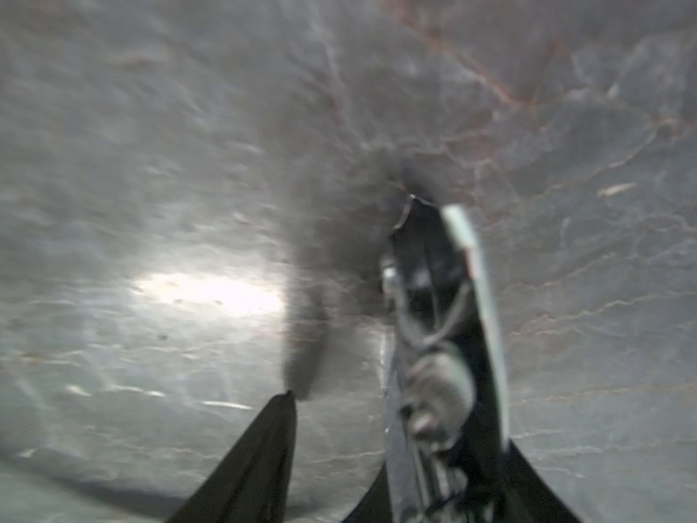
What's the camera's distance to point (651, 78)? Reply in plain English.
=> Around 56 millimeters.
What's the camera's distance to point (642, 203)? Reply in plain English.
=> Around 66 millimeters.
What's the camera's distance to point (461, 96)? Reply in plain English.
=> Around 60 millimeters.
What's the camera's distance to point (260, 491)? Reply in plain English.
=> Around 69 millimeters.
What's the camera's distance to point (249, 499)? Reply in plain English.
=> Around 65 millimeters.
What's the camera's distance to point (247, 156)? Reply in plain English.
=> Around 68 millimeters.
